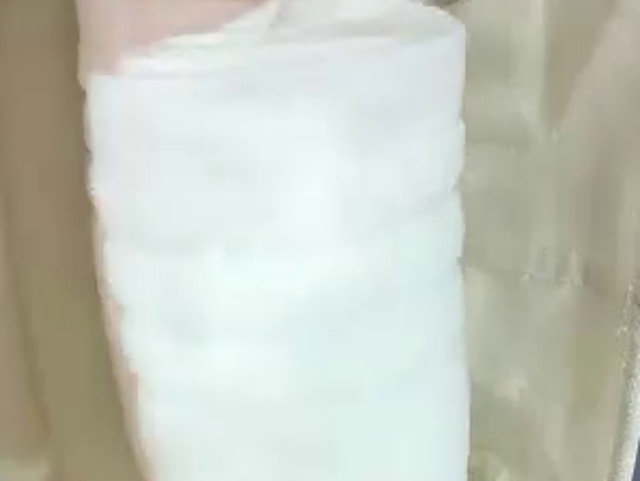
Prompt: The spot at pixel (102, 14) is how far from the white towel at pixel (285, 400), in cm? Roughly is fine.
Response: 12 cm

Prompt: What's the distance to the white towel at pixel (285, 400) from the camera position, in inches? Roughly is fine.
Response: 7 in

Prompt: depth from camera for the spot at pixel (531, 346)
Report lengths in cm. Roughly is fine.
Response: 31 cm

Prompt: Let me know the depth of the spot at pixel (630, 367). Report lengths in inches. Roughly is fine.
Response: 10 in

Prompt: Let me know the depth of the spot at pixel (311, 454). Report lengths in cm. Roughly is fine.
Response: 20 cm

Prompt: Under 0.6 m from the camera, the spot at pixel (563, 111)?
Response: yes

